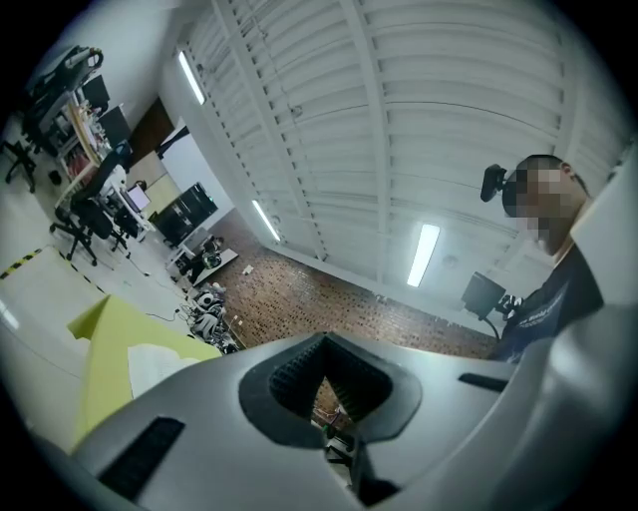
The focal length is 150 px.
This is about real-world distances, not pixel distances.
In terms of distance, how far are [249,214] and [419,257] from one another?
4.067 meters

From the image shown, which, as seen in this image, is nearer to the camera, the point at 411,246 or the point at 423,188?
the point at 423,188

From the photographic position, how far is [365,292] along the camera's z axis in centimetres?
290.3

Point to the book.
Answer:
(155, 364)

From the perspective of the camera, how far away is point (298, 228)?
3.541 m

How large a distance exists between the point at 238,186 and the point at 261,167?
3.618 ft

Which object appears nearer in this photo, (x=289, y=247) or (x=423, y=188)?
(x=423, y=188)

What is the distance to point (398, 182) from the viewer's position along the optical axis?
5.056ft

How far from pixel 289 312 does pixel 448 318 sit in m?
3.046

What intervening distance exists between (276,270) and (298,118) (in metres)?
3.313

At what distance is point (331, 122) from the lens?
1.390 meters

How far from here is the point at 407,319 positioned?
2.351 meters

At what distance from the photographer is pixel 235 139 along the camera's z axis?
2.328 m

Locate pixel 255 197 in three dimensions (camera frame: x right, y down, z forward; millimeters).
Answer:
(-1665, -1527, 3435)

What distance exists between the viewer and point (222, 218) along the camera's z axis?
7.490 meters

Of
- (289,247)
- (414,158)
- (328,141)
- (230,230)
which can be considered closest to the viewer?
(414,158)

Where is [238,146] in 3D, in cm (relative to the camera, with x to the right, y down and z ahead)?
(-171.3, -229.5, 244.1)

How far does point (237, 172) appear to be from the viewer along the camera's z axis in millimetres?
2896
